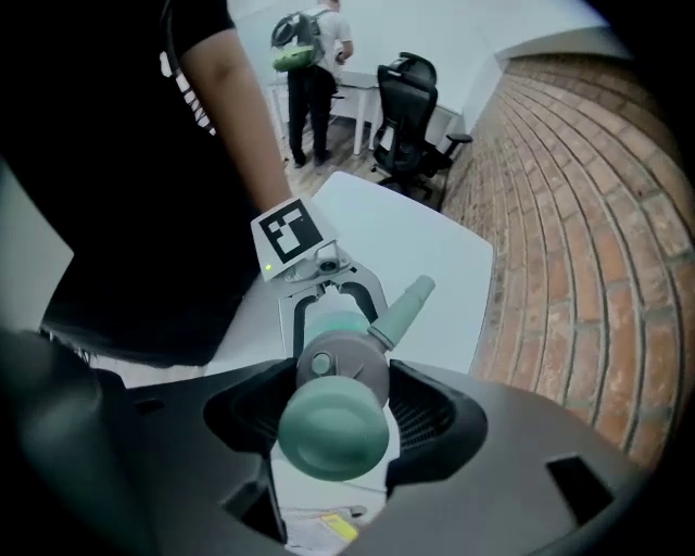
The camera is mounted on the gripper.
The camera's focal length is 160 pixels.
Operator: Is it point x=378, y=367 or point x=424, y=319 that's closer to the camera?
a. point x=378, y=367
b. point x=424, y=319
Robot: a. point x=378, y=367
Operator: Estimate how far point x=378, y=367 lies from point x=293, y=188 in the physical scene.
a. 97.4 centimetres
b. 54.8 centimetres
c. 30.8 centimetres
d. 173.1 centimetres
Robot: d. 173.1 centimetres
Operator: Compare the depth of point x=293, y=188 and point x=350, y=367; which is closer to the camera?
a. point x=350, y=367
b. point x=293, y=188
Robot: a. point x=350, y=367
